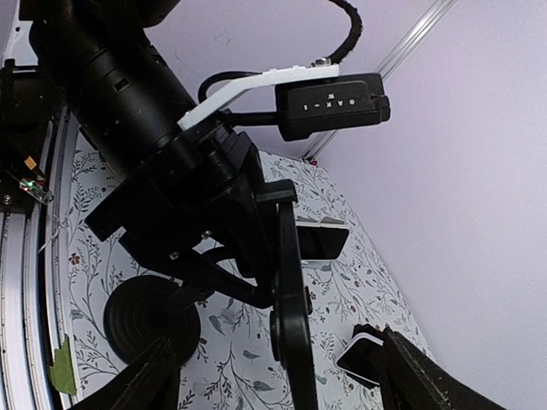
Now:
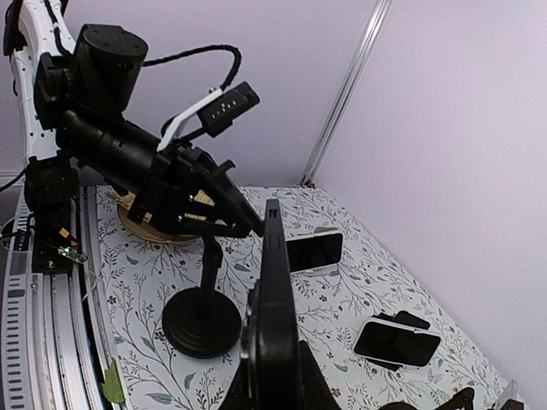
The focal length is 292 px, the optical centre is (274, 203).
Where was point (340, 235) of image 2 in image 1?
[347, 231]
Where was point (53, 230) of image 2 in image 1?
[17, 157]
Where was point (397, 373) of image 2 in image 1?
[371, 392]
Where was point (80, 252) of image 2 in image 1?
[46, 189]
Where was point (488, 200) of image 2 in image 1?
[496, 235]
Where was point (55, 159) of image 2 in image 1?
[38, 68]
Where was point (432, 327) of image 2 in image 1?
hidden
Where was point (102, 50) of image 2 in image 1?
moved
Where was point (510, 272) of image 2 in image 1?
[496, 312]
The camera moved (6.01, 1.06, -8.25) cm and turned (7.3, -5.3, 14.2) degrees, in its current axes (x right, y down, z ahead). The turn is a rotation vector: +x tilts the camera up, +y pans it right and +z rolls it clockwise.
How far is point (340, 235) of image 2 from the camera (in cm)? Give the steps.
In image 1: (347, 231)
Lens distortion: small
With the camera's turn undone = (347, 231) rotated by (-7.3, 5.3, -14.2) degrees = (387, 247)
Disparity in x = 387 − 340 = 47 px
Pixels from centre = 387 − 274 = 113 px
Depth = (focal length × move right − pixels from centre × move ahead) / disparity = (292 × 6.01 − 113 × (-8.25)) / 47 = (1754.92 − (-932.25)) / 47 = 2687.17 / 47 = 57.2 cm
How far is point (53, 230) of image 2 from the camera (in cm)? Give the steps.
In image 1: (17, 157)
Lens distortion: too large to triangulate
Depth ≈ 38.6 cm
